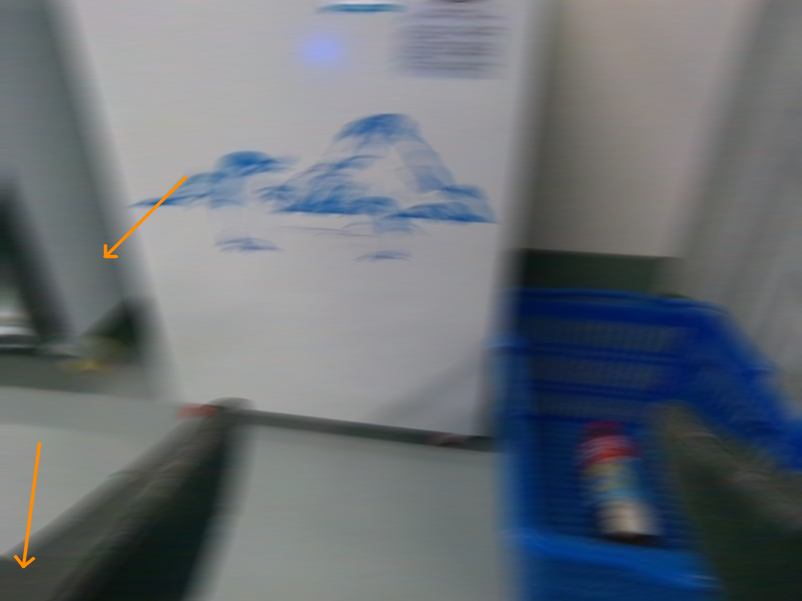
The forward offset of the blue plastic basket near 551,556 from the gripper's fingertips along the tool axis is 20.4 centimeters.
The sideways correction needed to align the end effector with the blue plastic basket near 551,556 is 13.0 centimeters to the right.
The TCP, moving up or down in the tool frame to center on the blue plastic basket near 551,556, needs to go 35.8 centimeters down.
